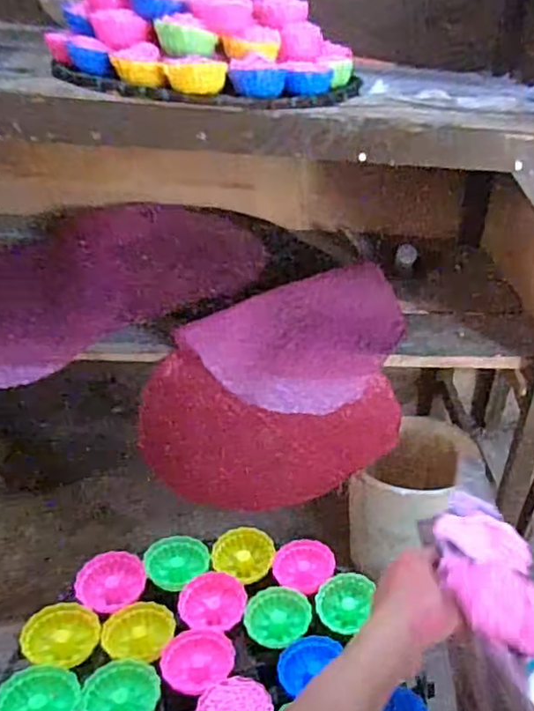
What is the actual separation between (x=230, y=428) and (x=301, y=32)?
483mm

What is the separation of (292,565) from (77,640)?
206mm

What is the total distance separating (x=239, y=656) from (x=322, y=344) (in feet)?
1.54

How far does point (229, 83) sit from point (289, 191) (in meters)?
0.55

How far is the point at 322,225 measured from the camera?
127.8 cm

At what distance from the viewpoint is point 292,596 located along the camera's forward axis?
563 mm

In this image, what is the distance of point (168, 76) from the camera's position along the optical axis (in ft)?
2.37

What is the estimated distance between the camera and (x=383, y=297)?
3.056 feet

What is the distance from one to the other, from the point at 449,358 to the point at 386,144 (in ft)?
1.02

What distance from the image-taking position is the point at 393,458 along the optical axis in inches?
45.24

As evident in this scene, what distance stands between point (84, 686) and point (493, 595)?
0.37m

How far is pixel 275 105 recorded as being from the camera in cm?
72.8

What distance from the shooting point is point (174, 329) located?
0.88m

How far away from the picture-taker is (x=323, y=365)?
86.6 centimetres

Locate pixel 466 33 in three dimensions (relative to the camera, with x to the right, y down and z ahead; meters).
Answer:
(0.363, -0.542, 1.183)

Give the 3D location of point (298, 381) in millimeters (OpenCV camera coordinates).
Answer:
(47, 43, 848)

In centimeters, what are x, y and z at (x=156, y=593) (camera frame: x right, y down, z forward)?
(-10.6, 23.4, 58.9)

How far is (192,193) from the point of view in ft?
4.27
